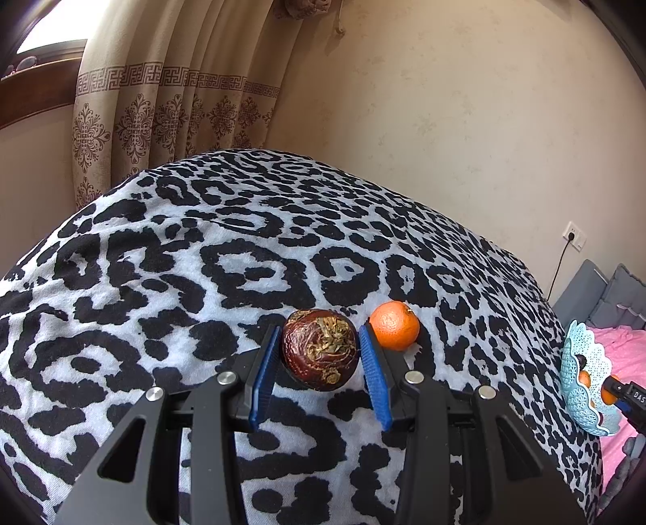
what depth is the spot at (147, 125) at 35.4 centimeters.
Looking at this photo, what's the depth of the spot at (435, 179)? 89.1 centimeters.
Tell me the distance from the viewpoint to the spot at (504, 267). 41.3 centimeters.
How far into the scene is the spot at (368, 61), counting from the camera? 73.2 centimeters.
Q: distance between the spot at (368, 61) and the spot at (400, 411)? 111.1 centimeters.
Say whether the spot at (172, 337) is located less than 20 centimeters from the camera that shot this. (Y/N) Y.
